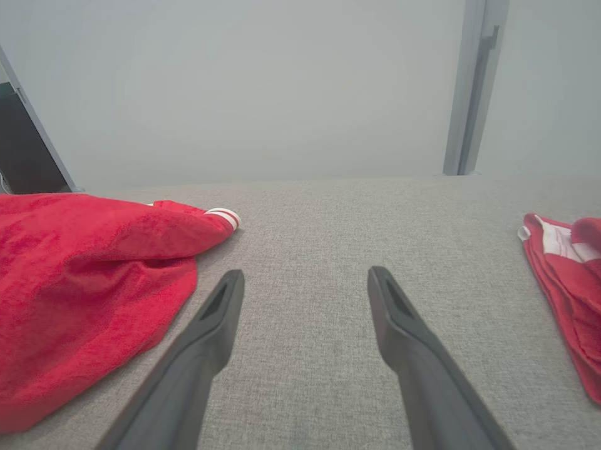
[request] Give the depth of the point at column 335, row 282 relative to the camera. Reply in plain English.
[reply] Relative to the camera, the point at column 335, row 282 sits at a depth of 22.9 cm.
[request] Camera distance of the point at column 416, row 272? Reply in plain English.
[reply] From the lens, the point at column 416, row 272 is about 23.0 cm away.
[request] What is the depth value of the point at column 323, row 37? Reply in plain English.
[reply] In this image, the depth of the point at column 323, row 37 is roughly 56.4 cm.
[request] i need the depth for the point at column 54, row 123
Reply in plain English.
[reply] The camera is separated from the point at column 54, row 123 by 74.9 cm.
